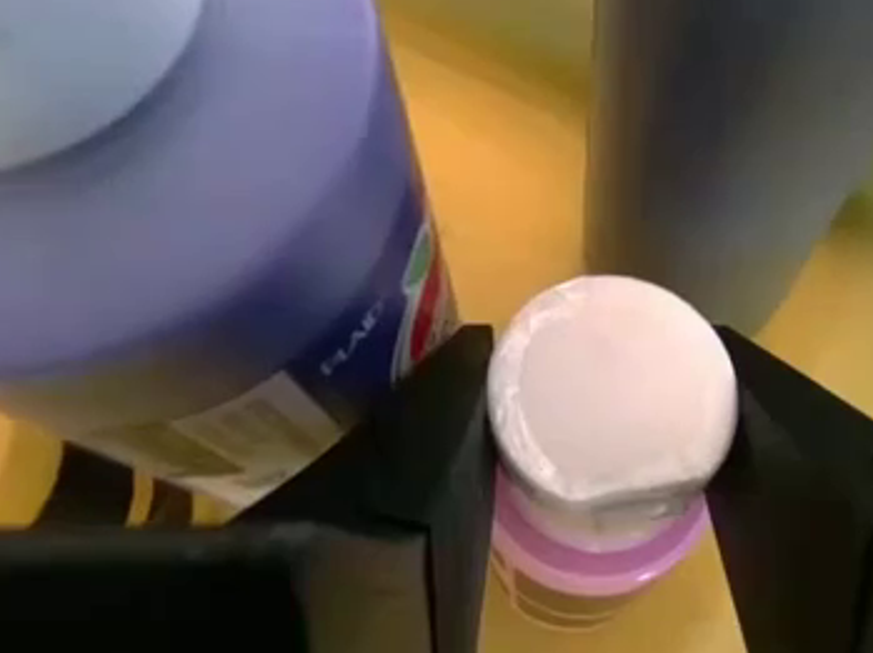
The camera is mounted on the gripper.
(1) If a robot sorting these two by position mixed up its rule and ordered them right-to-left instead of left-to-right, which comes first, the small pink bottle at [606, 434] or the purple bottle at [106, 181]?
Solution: the small pink bottle
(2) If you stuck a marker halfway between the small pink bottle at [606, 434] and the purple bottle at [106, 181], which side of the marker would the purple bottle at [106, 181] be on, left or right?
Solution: left
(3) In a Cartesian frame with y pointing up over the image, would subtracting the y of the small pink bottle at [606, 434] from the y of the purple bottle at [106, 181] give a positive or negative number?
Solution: positive
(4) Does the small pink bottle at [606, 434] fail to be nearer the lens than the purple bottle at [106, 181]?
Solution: yes
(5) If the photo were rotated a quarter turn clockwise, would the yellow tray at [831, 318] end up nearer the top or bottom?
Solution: bottom
